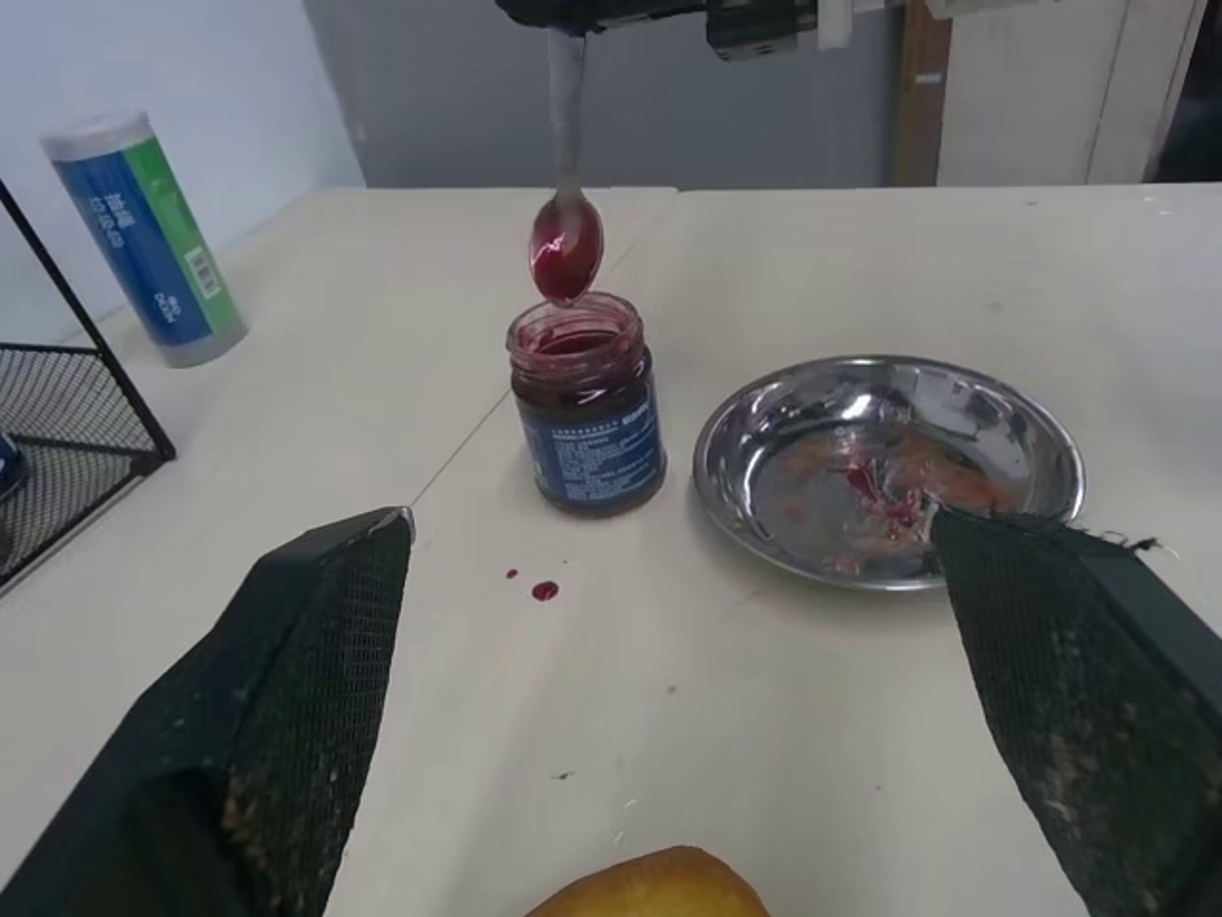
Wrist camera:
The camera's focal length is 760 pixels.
I'm wondering whether the round steel dish is less wide than 10 in. yes
the jam jar how wide
Tell me briefly. 2.1 in
depth from camera for the round steel dish
Answer in a sentence. Its depth is about 12.6 in.
The jam jar or the bread slice: which one is nearer the camera? Tell me briefly. The bread slice, I think.
The jam jar — real length? Tell me briefly. Maybe 3.4 in.
